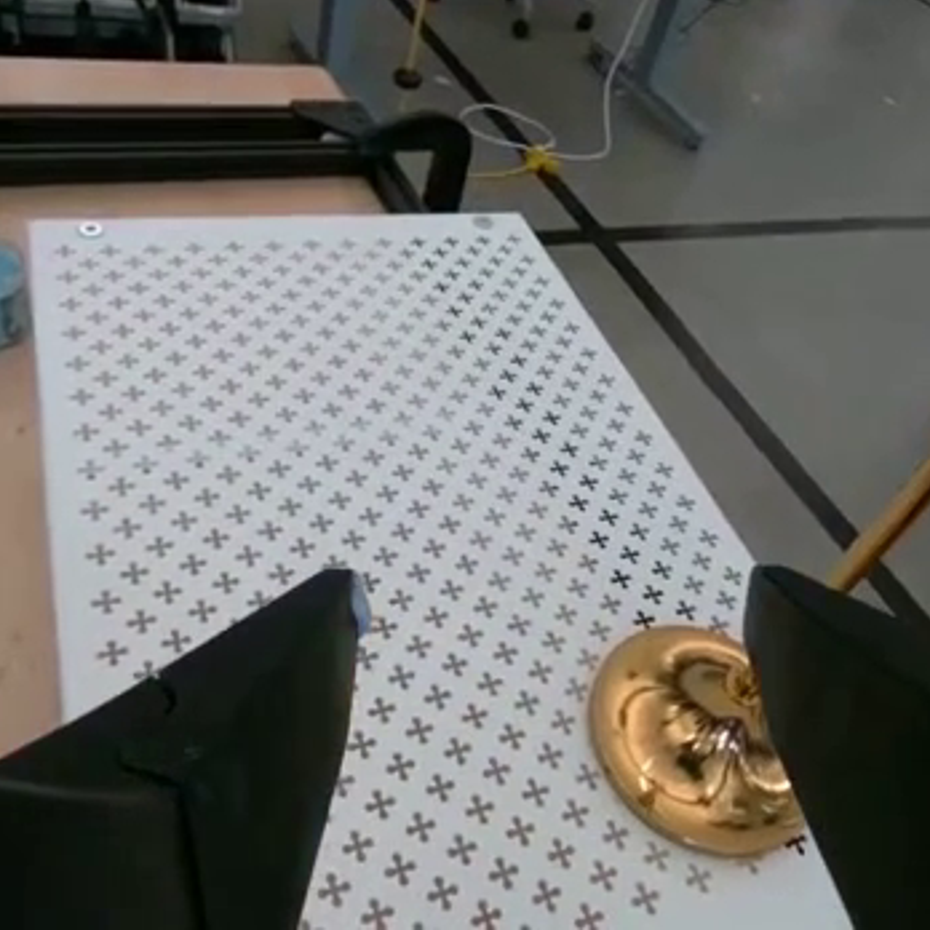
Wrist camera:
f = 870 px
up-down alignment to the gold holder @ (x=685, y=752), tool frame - down 97 millimetres
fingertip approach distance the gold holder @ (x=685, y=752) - 89 millimetres
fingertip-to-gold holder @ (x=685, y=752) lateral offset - right 47 millimetres
